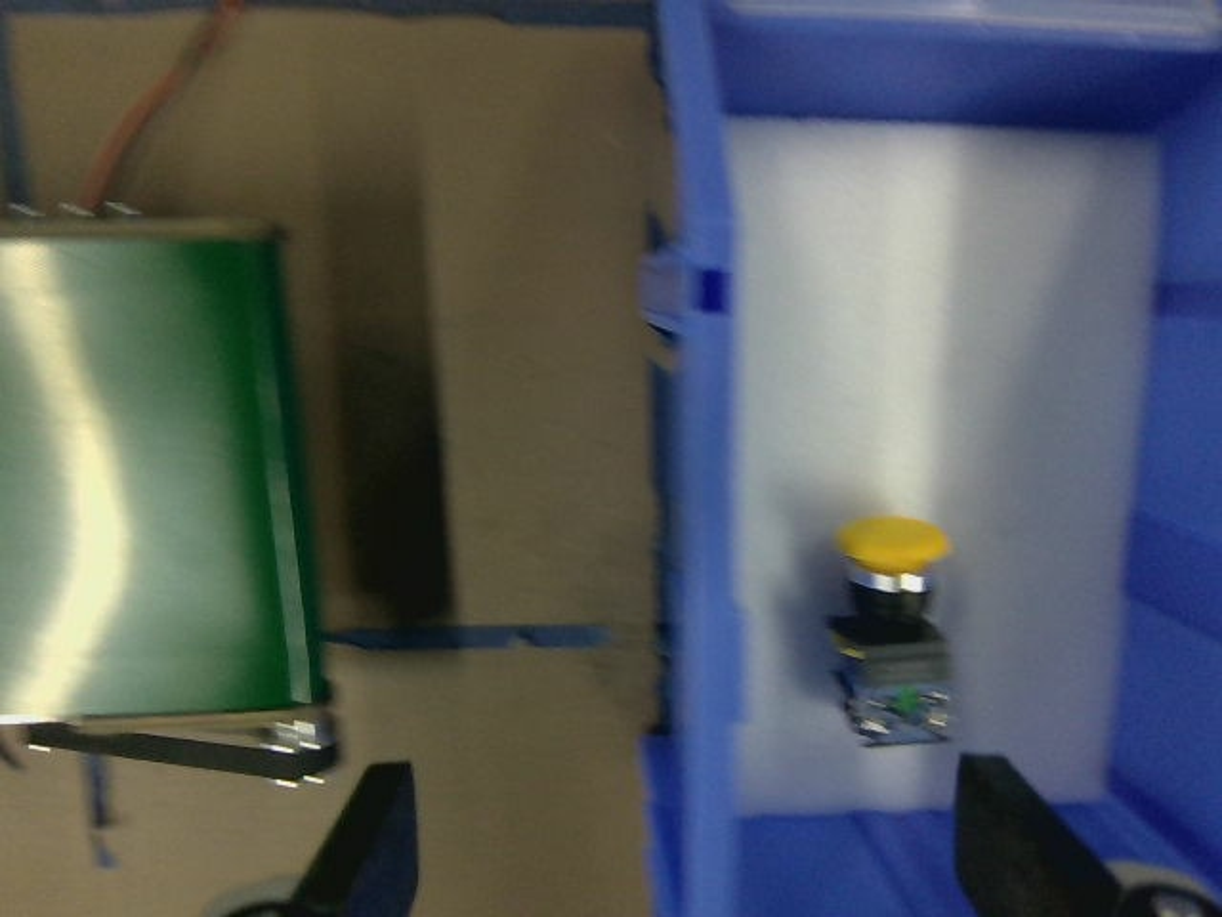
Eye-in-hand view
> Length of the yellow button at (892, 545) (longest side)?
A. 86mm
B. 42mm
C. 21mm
B.
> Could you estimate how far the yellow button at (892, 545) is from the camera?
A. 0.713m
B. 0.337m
B.
